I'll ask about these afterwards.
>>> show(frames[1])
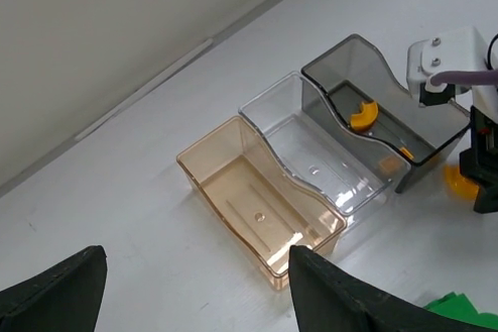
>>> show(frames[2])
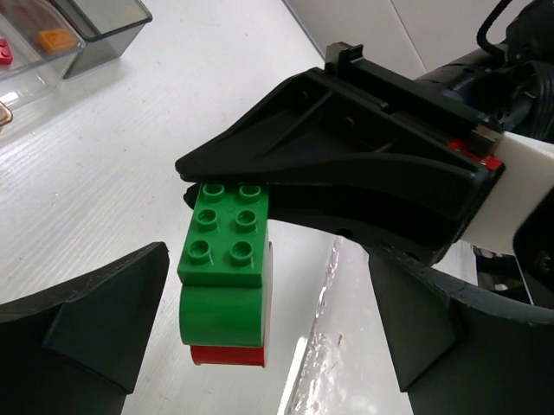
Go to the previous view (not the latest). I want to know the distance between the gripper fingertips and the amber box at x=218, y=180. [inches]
12.2 in
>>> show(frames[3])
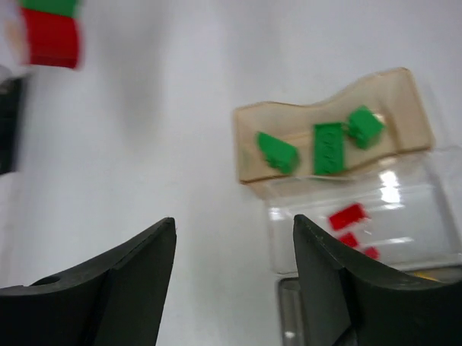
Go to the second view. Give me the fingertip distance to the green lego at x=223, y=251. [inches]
1.2 in
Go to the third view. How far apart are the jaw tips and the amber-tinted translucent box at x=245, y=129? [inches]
6.9 in
